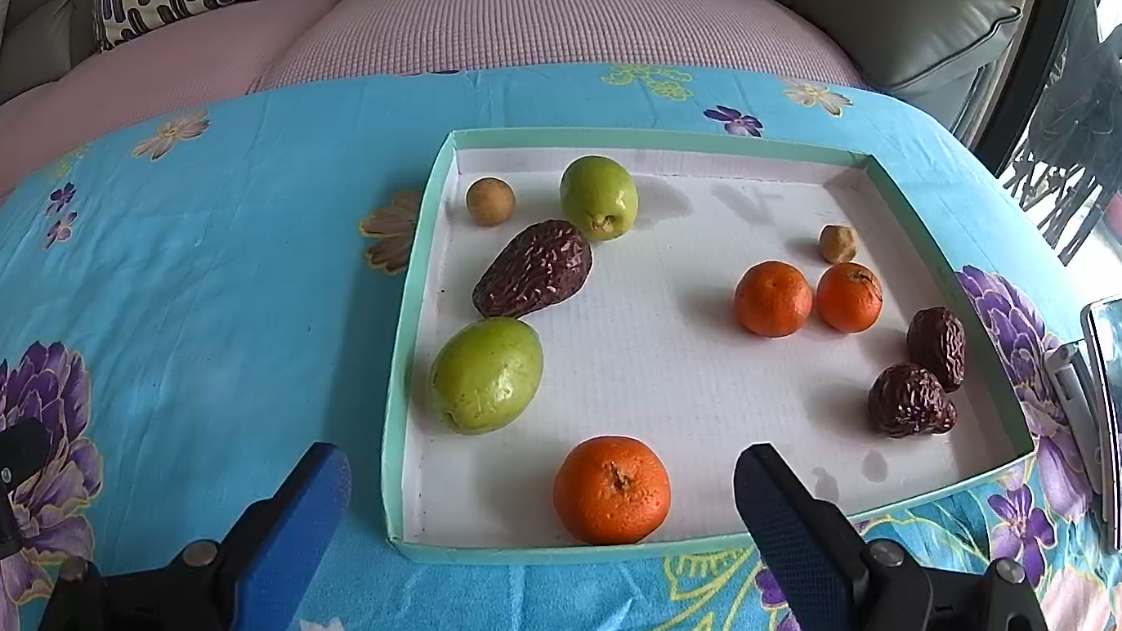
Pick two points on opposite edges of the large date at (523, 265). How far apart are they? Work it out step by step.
Actual size ≈ 3.4 cm
Endpoints: (506, 245), (555, 304)
Size in pixels = √((555 - 506)² + (304 - 245)²) = 77 px
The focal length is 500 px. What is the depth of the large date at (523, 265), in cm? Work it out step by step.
Distance from the camera = focal length · actual size / size in pixels = 500 · 3.4 / 77 = 22.1 cm
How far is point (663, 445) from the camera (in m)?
0.191
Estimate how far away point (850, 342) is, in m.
0.222
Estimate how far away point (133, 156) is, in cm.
33.5
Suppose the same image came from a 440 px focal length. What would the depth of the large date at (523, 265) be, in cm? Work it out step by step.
Distance from the camera = focal length · actual size / size in pixels = 440 · 3.4 / 77 = 19.4 cm
